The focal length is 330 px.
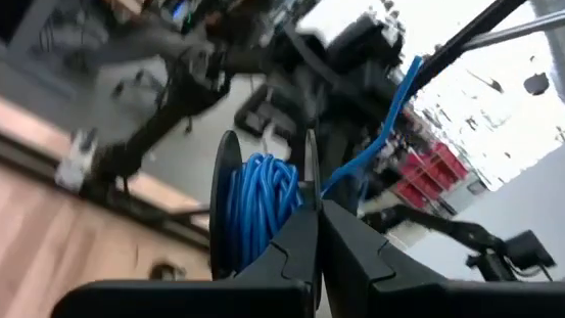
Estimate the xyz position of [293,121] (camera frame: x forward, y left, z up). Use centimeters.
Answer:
(28.7, -1.0, 3.3)

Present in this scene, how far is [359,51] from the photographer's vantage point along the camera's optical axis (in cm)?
33.7

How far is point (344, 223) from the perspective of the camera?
0.085 m

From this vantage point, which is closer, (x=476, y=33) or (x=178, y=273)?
(x=476, y=33)

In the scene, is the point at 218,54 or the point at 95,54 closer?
the point at 218,54

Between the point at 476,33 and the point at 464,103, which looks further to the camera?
the point at 464,103

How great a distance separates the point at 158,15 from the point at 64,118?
0.841m

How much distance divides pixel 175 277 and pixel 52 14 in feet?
6.094

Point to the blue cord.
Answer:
(366, 149)

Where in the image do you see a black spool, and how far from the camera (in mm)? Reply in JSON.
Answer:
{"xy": [224, 200], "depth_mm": 119}

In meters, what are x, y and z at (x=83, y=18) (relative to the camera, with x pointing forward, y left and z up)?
(2.440, 1.480, 1.041)

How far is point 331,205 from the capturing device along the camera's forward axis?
0.099 m

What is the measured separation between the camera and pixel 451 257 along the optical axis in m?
3.511

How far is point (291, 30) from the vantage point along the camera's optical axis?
38.7 cm

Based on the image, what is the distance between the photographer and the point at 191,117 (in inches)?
24.79

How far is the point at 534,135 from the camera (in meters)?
3.882

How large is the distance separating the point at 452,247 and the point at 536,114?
195.1cm

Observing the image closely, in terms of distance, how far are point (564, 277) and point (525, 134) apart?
185.5 centimetres

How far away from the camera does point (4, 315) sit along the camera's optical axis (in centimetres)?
51.0
